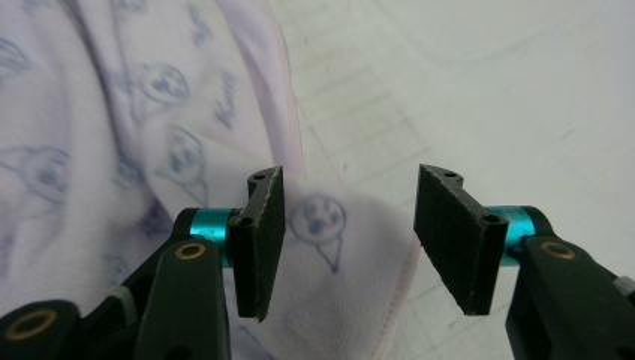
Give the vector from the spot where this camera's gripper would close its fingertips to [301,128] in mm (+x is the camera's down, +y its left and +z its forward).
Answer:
(-35, 16, 54)

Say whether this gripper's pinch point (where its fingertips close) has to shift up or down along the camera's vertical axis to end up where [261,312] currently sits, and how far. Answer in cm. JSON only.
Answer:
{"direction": "down", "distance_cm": 2.2}

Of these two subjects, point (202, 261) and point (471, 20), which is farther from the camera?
point (471, 20)

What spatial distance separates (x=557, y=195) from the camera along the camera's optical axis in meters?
0.15

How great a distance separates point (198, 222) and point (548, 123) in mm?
173

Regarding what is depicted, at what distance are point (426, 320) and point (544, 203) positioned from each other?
7.8 centimetres

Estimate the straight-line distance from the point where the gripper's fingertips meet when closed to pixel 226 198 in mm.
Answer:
42

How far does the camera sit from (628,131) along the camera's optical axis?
0.527 ft

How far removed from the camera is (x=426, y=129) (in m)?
0.16

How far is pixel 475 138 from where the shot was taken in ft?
0.53

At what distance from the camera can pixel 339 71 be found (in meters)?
0.18

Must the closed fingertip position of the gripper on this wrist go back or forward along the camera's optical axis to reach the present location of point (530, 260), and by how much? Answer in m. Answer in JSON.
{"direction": "back", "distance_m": 0.049}

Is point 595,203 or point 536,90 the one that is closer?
point 595,203

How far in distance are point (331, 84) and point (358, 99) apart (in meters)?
0.02

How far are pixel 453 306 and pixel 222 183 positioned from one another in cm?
10.5

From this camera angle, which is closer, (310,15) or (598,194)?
(598,194)

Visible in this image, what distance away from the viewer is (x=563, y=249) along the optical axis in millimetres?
67

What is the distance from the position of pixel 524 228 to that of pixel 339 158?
0.09 m

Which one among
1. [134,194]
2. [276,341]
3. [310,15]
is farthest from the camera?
[310,15]

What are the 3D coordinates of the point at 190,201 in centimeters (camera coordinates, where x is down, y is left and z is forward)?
(0.7, 4.5, 11.5)

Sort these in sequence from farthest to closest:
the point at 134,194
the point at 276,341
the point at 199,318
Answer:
the point at 134,194, the point at 276,341, the point at 199,318

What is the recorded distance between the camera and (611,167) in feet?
0.51

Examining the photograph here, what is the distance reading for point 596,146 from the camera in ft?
0.52

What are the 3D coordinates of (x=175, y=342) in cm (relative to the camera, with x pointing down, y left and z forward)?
(2.4, 2.0, 4.7)

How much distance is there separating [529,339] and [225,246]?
0.07 m

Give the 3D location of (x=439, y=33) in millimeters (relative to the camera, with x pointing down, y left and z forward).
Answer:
(-85, -71, 187)

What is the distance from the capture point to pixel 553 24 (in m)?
0.19
